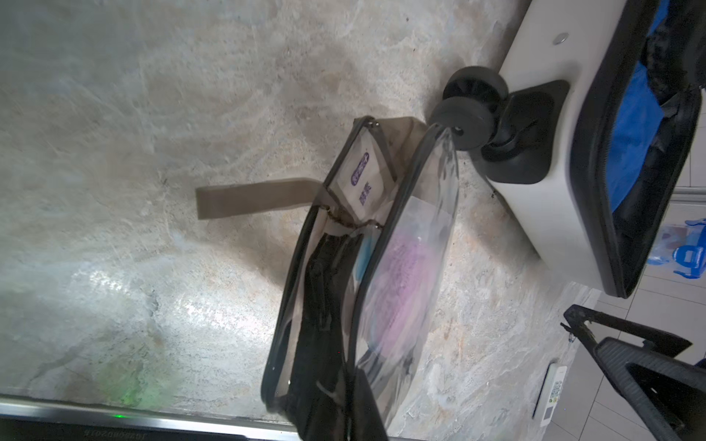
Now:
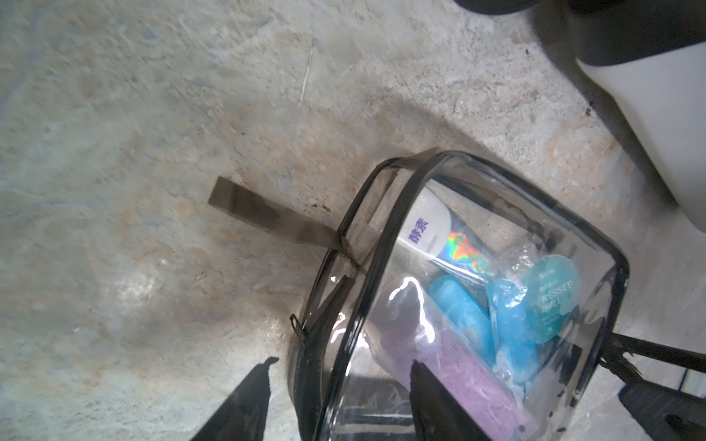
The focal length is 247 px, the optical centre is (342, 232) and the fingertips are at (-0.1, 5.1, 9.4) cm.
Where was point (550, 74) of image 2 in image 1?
[474, 175]
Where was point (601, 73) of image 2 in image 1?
[493, 183]
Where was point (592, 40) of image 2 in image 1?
[491, 170]
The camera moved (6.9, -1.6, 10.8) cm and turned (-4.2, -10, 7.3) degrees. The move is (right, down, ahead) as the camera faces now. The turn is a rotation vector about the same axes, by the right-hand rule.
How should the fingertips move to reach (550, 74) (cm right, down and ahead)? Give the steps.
In image 1: (474, 175)
Lens distortion: small, but non-square pixels can throw off triangulation
Depth ≈ 15.7 cm
Right of the camera ≈ 13.2 cm
Down from the camera ≈ -9.4 cm
Offset = (right, down, depth) - fingertips = (13.2, -9.4, 15.7) - (-0.1, 5.1, 9.4) = (13.3, -14.5, 6.3) cm
Between the fingers? no
